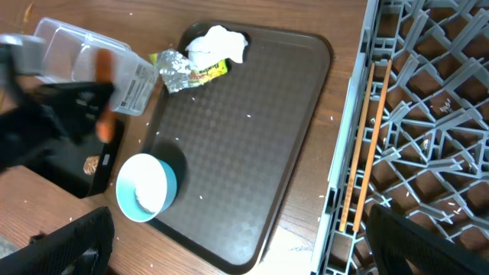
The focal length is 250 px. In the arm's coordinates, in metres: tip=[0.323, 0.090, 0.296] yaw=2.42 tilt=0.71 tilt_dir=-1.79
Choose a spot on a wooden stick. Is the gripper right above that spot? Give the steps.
Wooden stick: pixel (359, 213)
Where the gripper would land: (320, 194)
Offset right in the picture ≈ 0.043 m
Offset up in the picture ≈ 0.006 m (measured in the arm's xy plane; from this camera angle, the point appears below the landing spot)
Picture right, in the arm's axes = (cos(yaw), sin(yaw)) = (cos(2.42), sin(2.42)) = (-0.751, 0.661)
Picture up, in the arm's axes = (-sin(yaw), cos(yaw)) = (-0.661, -0.751)
Move = offset right · picture right + offset up · picture up = 0.043 · (-0.751, 0.661) + 0.006 · (-0.661, -0.751) = (-0.036, 0.024) m
Goal = tip + move = (0.323, 0.090) + (-0.036, 0.024) = (0.287, 0.114) m
Length of the move = √((-0.036)² + 0.024²) = 0.043 m
Lined up (within 0.02 m)? 0.043 ≥ 0.02, so no
